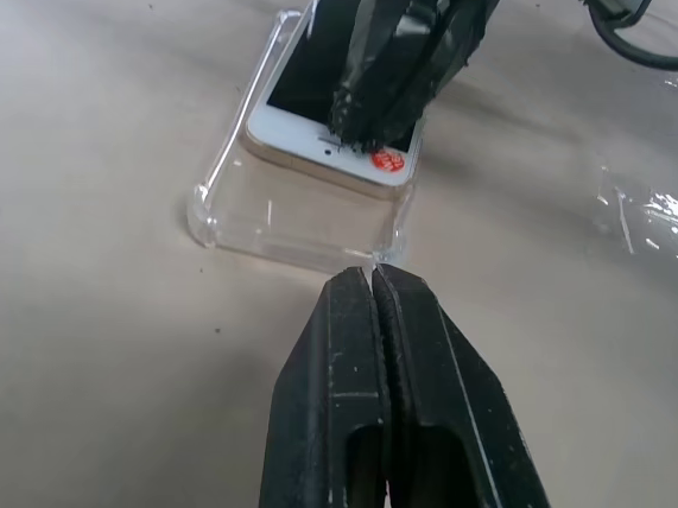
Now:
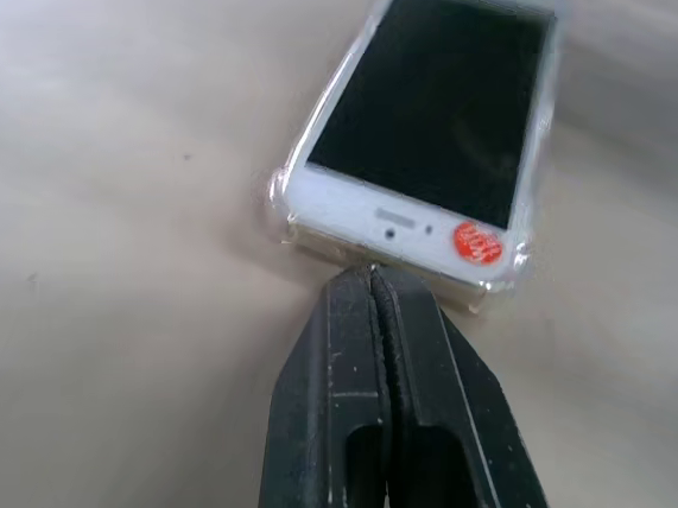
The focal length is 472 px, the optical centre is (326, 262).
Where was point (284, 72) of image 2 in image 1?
out of view
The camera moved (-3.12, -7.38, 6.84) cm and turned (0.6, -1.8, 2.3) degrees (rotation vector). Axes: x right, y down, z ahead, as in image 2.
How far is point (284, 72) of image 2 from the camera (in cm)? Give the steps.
In image 1: out of view, so can't triangulate
Depth by eye ≈ 14.7 cm
